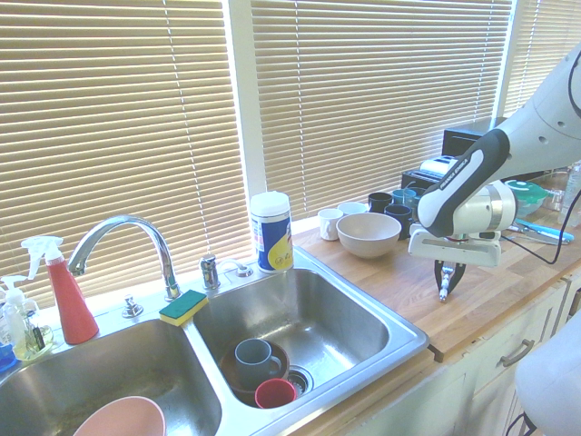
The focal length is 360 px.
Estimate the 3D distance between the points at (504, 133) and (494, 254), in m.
0.375
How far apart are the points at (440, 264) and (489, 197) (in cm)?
25.3
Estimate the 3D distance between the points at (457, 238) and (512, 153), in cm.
31.4
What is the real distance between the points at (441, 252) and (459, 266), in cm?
5.8
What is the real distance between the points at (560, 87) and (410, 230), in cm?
46.6
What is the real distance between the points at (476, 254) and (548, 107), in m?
0.434
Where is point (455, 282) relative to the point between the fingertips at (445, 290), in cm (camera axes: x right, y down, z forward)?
1.0, -2.6, -3.2
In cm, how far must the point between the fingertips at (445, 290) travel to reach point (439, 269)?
7.1
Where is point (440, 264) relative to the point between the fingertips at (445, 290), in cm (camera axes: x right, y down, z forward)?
-2.7, -6.9, -3.9
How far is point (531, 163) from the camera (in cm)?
50.7
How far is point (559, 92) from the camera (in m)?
0.440
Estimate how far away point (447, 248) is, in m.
0.836
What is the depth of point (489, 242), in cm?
78.5
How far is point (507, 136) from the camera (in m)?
0.517
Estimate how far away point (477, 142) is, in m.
0.556
